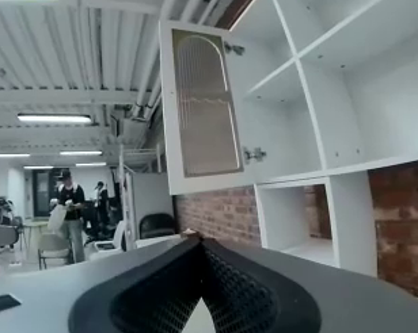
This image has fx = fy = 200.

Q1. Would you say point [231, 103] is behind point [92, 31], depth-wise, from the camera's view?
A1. No

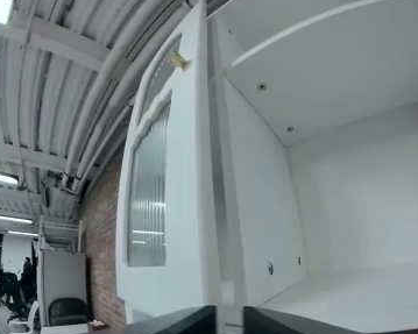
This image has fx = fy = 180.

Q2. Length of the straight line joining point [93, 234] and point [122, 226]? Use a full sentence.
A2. Point [93, 234] and point [122, 226] sit about 1.99 m from each other.

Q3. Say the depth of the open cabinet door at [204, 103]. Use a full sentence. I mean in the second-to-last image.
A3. The open cabinet door at [204, 103] has a depth from the camera of 0.67 m.

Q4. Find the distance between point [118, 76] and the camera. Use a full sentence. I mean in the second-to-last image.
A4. From where the picture was taken, point [118, 76] is about 2.60 m away.

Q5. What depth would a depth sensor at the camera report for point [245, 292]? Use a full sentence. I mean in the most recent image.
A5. Along the camera's viewing axis, point [245, 292] is 0.13 m out.

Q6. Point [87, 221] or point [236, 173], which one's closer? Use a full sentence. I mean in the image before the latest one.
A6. When point [236, 173] and point [87, 221] are compared by distance to the camera, the closer is point [236, 173].

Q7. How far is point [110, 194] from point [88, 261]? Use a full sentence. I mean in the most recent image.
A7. The estimated distance from point [88, 261] to point [110, 194] is 1.00 m.

